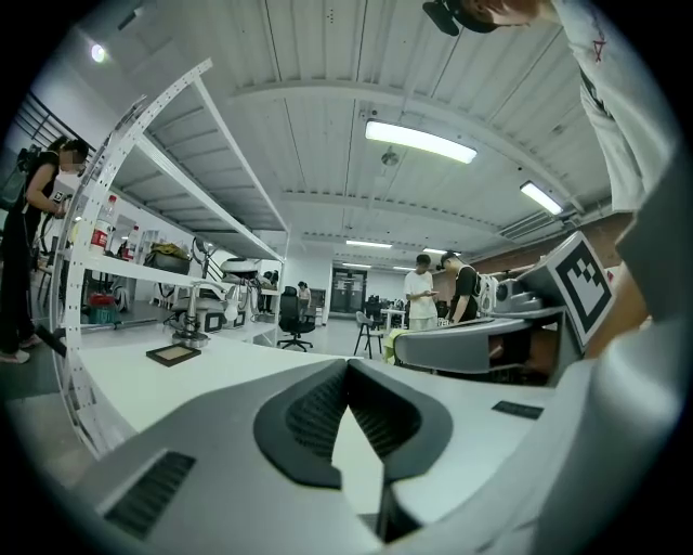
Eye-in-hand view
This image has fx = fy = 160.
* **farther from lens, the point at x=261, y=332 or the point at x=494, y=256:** the point at x=494, y=256
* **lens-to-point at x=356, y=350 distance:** 9 feet
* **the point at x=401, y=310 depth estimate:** 15 feet
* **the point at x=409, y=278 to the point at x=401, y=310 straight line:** 9 feet
